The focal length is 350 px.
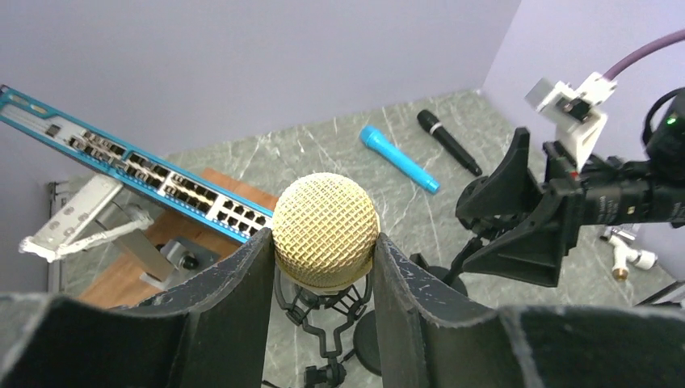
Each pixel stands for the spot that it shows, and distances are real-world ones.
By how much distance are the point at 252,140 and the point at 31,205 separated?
0.455 metres

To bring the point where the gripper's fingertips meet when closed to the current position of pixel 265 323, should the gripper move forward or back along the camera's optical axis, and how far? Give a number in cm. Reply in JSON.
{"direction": "back", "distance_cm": 2.6}

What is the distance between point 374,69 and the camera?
87.8 centimetres

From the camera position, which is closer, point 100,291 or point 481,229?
point 481,229

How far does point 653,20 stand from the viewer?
67.2cm

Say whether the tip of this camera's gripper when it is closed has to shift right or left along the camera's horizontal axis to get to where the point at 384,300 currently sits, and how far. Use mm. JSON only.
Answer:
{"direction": "right", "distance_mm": 21}

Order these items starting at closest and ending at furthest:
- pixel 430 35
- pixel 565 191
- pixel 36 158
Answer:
pixel 565 191 < pixel 36 158 < pixel 430 35

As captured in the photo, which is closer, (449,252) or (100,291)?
(100,291)

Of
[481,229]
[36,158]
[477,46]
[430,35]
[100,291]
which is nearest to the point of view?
[481,229]

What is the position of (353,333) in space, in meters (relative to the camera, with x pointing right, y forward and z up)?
(0.020, 0.593, -0.234)

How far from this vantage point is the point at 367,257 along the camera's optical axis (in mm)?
135

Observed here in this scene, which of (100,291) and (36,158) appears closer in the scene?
(100,291)

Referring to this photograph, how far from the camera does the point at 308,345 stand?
57.5 centimetres

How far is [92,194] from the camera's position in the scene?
39.9 cm

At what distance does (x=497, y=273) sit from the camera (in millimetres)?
331

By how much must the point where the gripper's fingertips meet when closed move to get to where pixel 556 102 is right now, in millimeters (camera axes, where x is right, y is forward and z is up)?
(184, 137, 95)

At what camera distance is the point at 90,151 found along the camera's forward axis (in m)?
0.416

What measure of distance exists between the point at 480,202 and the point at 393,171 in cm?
44.0

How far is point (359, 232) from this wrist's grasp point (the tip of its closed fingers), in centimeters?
2.3

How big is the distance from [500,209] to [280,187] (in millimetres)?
492

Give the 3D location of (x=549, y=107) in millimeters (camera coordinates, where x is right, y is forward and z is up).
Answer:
(175, 291, 74)

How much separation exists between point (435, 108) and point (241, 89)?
55.2cm

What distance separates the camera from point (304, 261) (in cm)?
12.8

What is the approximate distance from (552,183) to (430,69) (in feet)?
2.507

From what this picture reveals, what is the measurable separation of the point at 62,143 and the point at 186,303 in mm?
484

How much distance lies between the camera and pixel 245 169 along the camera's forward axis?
2.625ft

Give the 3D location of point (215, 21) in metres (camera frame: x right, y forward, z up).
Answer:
(-0.235, 0.642, 0.324)
